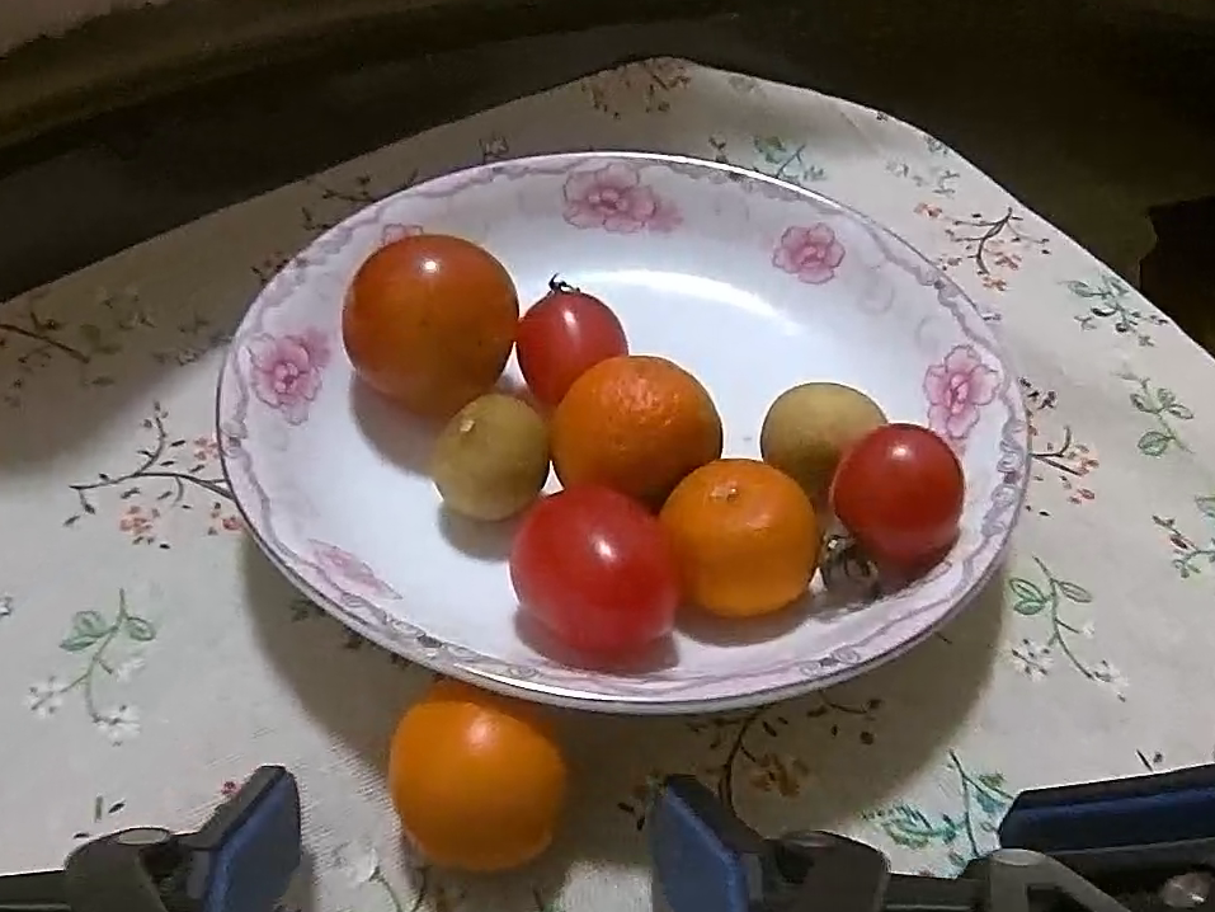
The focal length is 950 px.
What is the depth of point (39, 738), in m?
0.19
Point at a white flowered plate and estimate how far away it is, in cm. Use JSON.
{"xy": [735, 276], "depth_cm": 25.4}
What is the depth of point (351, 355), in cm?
21.5
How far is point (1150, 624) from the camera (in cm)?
18.9
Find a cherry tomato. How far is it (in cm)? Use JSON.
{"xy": [594, 568], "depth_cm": 16.9}
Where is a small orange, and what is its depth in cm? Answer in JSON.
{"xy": [742, 522], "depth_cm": 17.6}
